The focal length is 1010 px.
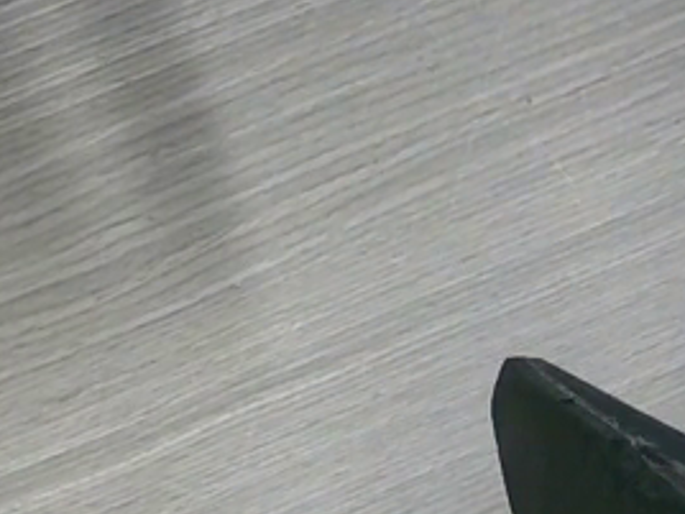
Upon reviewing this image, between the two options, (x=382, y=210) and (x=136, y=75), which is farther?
(x=382, y=210)

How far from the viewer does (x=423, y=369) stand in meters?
0.30

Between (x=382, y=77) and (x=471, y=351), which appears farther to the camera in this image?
(x=471, y=351)

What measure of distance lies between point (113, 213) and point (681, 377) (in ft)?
0.59

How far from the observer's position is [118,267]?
0.27 m

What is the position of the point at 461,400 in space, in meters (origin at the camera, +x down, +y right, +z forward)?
(0.042, 0.034, 0.303)

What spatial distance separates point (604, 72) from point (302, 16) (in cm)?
9.0

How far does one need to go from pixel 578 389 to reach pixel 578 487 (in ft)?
0.04

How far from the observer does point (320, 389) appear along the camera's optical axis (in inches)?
11.43

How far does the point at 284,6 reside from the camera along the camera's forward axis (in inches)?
10.54

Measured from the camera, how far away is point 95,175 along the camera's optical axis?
0.859ft

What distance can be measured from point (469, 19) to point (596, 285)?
0.09m

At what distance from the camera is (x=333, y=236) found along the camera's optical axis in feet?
0.93

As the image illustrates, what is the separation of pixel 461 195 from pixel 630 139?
54mm

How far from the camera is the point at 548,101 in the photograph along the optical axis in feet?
0.96

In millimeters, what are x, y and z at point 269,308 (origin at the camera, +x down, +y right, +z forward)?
(14, -21, 282)

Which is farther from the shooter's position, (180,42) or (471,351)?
(471,351)

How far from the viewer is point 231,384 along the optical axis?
28.3cm

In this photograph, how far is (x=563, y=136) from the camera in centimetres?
29.6

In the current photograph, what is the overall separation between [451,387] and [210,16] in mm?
127

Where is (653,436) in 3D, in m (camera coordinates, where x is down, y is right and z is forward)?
(0.019, 0.033, 0.113)
